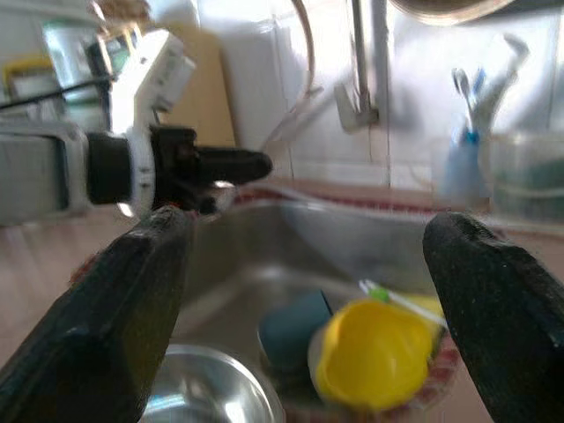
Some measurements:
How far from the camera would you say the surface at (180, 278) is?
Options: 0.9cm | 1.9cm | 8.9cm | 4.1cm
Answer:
8.9cm
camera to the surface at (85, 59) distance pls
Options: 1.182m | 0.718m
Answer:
0.718m
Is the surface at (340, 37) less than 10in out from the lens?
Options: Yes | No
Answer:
No
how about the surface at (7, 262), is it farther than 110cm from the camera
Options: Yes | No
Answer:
No
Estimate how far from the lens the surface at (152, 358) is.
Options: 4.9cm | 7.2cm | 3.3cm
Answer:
7.2cm
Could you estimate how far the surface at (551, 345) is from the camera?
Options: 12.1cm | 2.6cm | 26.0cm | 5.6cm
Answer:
5.6cm
